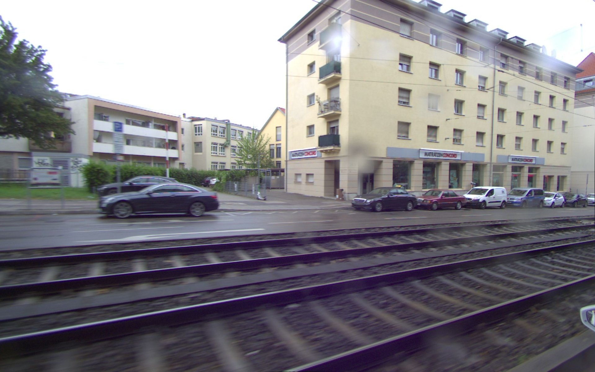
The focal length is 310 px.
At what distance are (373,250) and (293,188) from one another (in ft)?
75.2

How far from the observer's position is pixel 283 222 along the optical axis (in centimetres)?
1283

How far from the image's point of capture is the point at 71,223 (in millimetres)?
12214

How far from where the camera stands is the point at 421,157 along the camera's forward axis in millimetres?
27759

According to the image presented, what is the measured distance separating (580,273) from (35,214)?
18.2m

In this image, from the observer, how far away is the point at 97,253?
7.54m

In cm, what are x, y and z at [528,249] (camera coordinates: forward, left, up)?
(857, -643, -164)

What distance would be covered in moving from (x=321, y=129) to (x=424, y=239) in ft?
59.1

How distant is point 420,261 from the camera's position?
6887mm

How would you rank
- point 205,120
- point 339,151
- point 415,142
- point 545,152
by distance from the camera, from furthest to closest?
point 205,120 > point 545,152 > point 415,142 > point 339,151

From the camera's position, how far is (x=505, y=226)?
12.9m

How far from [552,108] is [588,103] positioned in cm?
1174

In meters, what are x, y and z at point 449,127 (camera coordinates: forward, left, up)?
(29.55, -14.54, 5.69)

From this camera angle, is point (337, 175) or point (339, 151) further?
point (337, 175)

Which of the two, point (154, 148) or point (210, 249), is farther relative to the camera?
point (154, 148)

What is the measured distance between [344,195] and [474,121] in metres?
17.9

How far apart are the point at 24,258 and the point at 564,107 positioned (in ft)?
182

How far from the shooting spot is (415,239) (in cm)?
977

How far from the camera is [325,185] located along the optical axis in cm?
2671

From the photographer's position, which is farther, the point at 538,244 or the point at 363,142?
the point at 363,142

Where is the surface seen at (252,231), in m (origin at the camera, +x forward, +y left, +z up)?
(10.74, 1.68, -1.45)

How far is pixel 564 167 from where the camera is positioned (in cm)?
4203

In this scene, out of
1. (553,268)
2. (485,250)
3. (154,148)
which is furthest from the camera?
(154,148)
